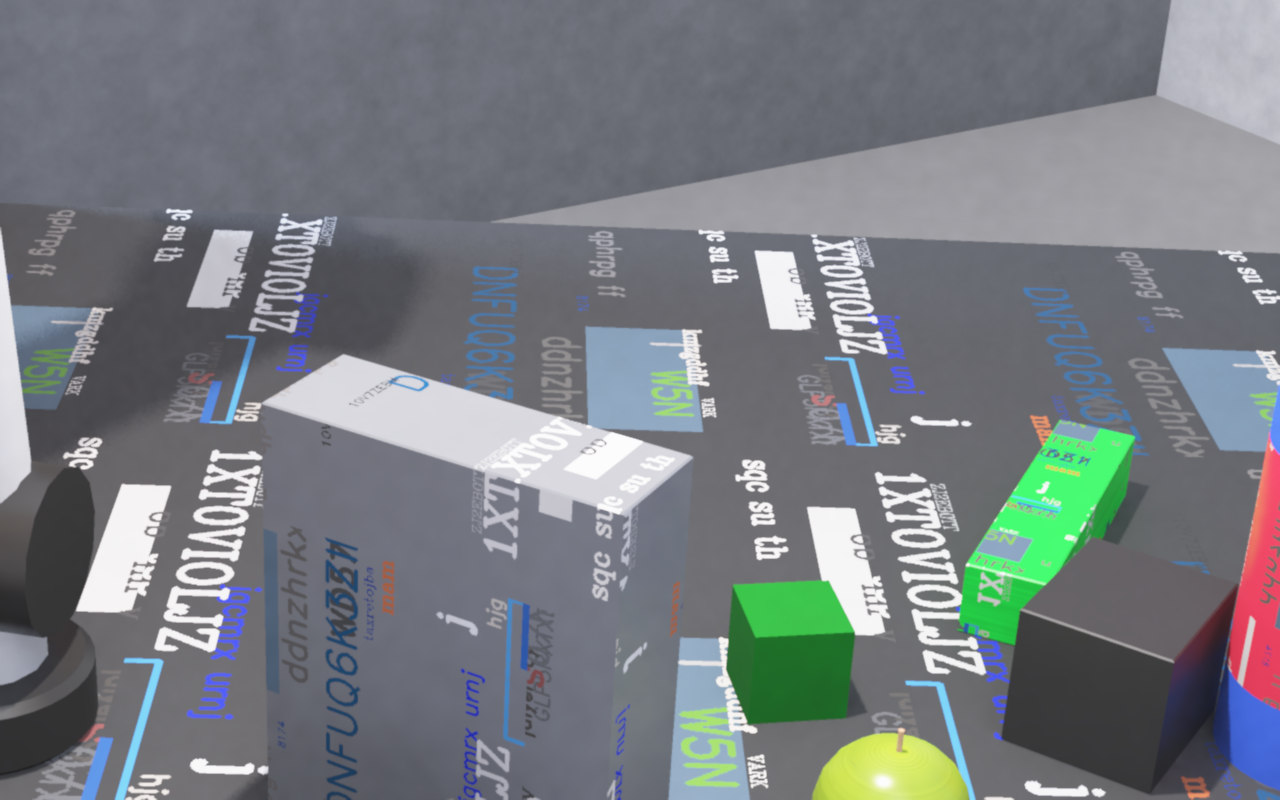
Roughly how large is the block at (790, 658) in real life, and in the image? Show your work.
Actual size ≈ 6.6 cm
Edge pixels: (787, 582), (794, 721)
Size in pixels = √((794 - 787)² + (721 - 582)²) = 139 px
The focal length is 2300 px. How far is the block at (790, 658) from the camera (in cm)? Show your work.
Depth = focal length × actual size / size in pixels = 2300 × 6.6 / 139 = 109.2 cm
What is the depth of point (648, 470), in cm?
86.5
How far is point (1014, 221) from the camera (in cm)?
383.0
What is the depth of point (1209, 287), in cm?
158.3
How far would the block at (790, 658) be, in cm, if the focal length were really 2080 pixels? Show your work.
Depth = focal length × actual size / size in pixels = 2080 × 6.6 / 139 = 98.8 cm
